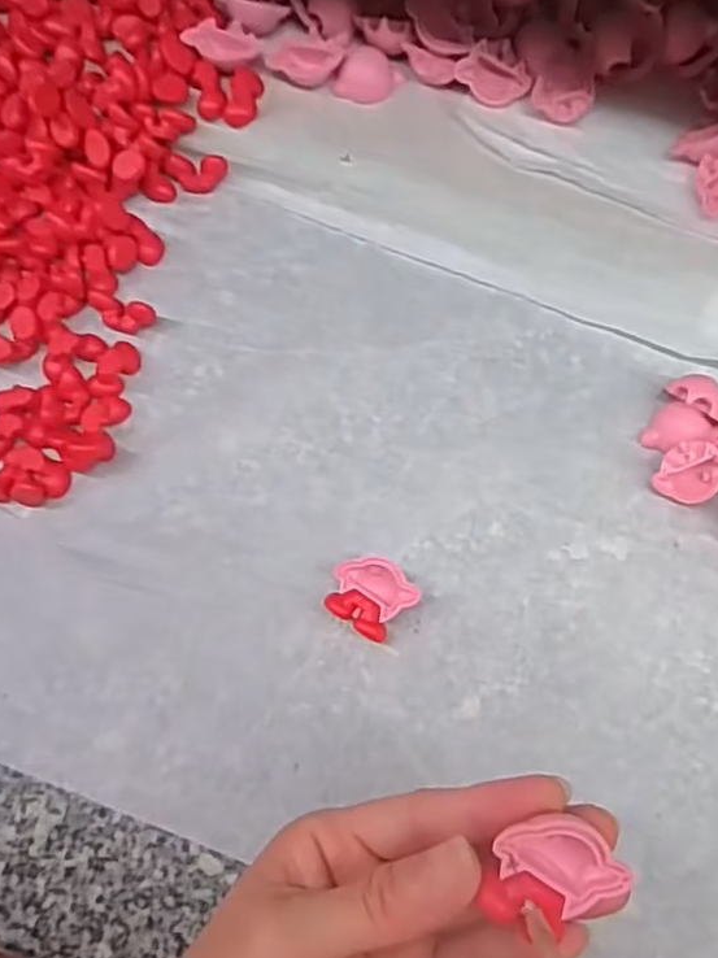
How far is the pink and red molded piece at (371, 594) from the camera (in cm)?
36.5
